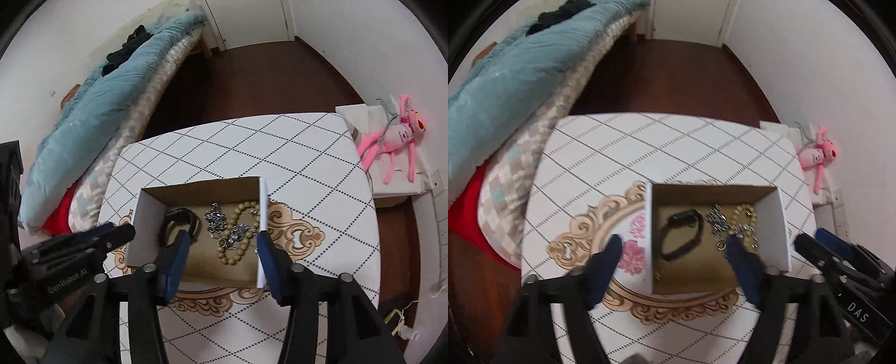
Find the depth of point x=273, y=110.
A: 437 millimeters B: 209 millimeters C: 915 millimeters D: 100 millimeters
C
Is it the bed seen at x=92, y=112 or point x=266, y=295 that's farther from the camera?
A: the bed seen at x=92, y=112 B: point x=266, y=295
A
distance from camera to the wristband seen at x=179, y=224?
A: 512 millimeters B: 269 millimeters
B
is point x=319, y=176 more distant from the lens than point x=223, y=97
A: No B: Yes
A
Of point x=213, y=192 and point x=99, y=153, which has the smaller depth?
A: point x=213, y=192 B: point x=99, y=153
A
If I drew a straight line from the bed seen at x=92, y=112 to point x=266, y=295, how long would it be?
A: 424 millimeters B: 617 millimeters
B
How far from the camera would you say point x=152, y=233 is?
A: 391 millimeters B: 249 millimeters
B
The wristband seen at x=179, y=224 from point x=273, y=110, distance?
A: 432 millimeters B: 4055 millimeters C: 911 millimeters D: 1922 millimeters
C
